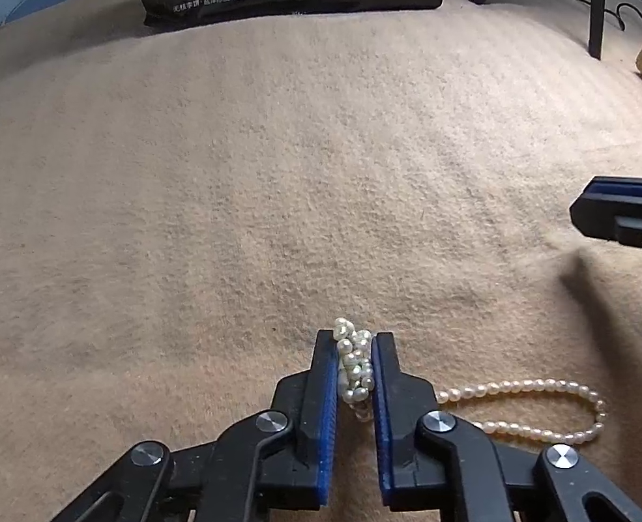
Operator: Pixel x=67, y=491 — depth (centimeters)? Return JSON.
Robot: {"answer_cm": 10.5}
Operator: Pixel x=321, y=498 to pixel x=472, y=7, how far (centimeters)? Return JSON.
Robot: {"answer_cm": 35.5}
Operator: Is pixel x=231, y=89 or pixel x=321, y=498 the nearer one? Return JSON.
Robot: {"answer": "pixel x=321, y=498"}
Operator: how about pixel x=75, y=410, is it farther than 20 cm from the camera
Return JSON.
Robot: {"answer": false}
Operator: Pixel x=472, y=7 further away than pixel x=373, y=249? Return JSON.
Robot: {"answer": true}
